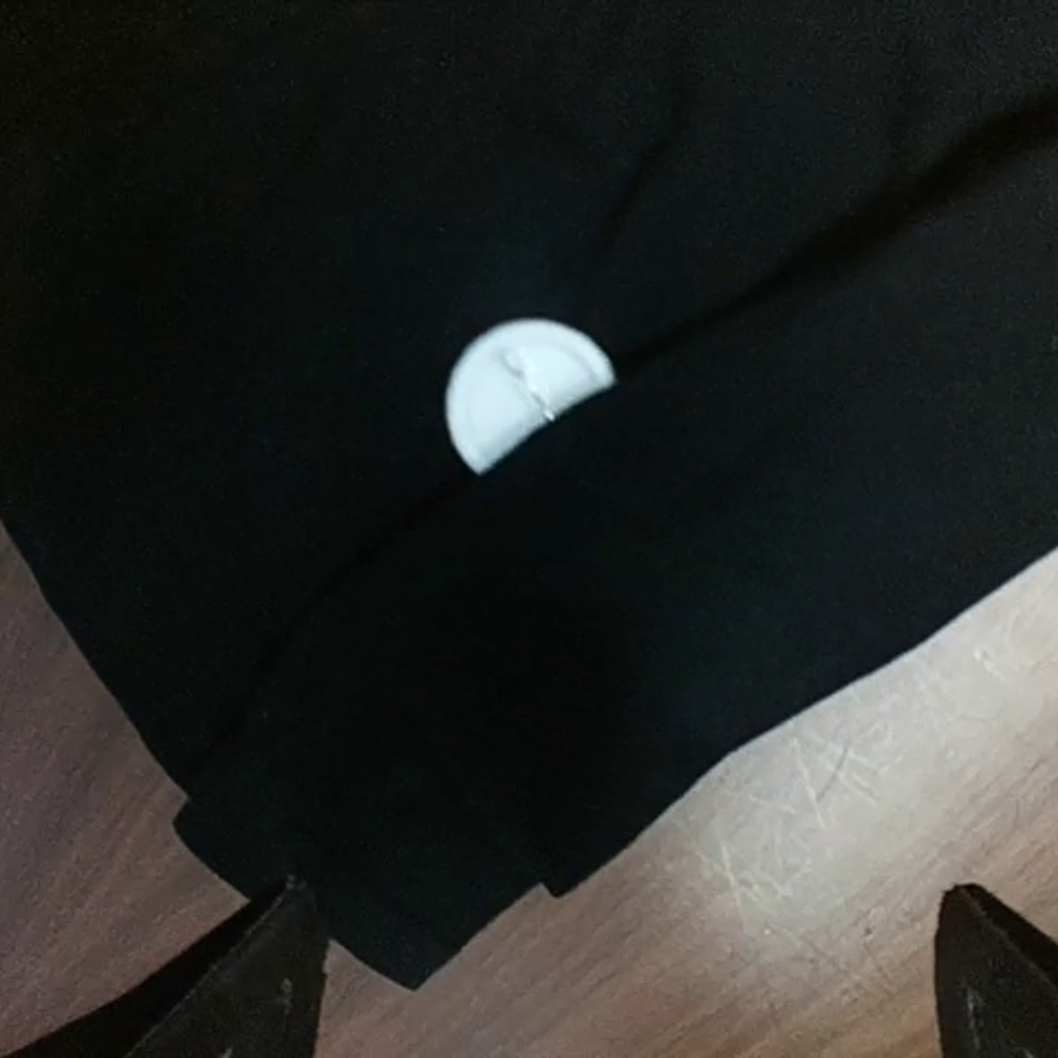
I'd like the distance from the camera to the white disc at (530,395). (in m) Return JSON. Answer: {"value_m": 0.178}
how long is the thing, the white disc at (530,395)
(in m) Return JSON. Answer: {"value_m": 0.041}
